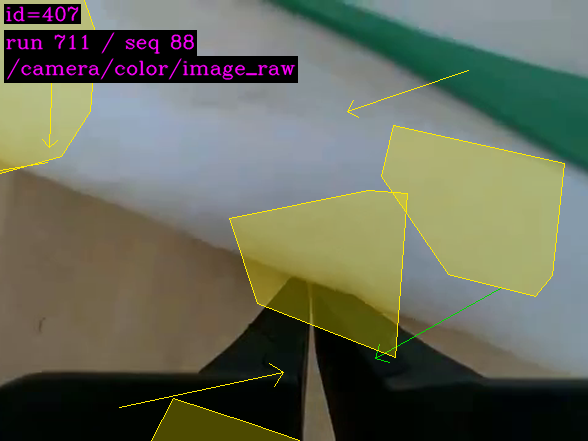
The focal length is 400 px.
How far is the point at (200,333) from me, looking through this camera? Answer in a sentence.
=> The camera is separated from the point at (200,333) by 4.6 in.
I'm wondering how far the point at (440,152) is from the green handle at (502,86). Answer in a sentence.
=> In the real scene, the green handle at (502,86) and the point at (440,152) are separated by 0.8 in, point to point.
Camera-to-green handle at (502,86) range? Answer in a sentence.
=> In this image, the depth of the green handle at (502,86) is roughly 4.1 in.
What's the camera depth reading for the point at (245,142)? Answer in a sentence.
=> Looking through the camera, the point at (245,142) is about 3.9 in away.
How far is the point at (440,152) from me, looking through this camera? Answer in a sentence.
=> The point at (440,152) has a depth from the camera of 4.2 in.
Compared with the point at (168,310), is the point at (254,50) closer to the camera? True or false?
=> true
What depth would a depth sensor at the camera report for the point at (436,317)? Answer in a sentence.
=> From where the picture was taken, the point at (436,317) is about 4.4 in away.
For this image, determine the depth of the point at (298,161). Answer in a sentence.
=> The range from the camera to the point at (298,161) is 4.0 in.
